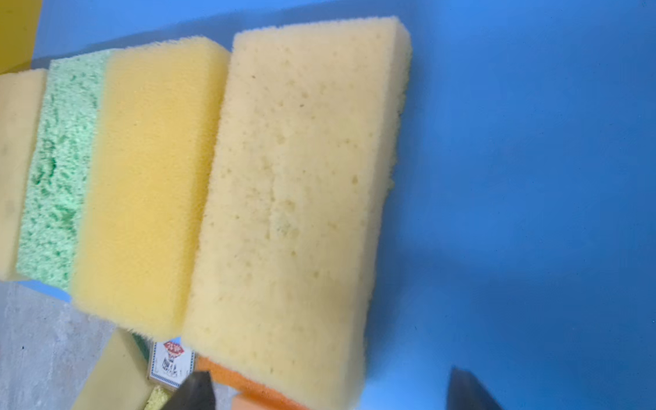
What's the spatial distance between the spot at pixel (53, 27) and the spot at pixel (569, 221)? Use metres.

0.32

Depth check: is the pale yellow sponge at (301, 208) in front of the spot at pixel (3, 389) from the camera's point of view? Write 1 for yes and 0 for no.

1

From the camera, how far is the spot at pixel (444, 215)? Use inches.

5

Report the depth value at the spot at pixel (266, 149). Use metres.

0.14

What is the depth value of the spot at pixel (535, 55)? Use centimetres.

12

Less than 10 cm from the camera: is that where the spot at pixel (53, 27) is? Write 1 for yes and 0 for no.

0

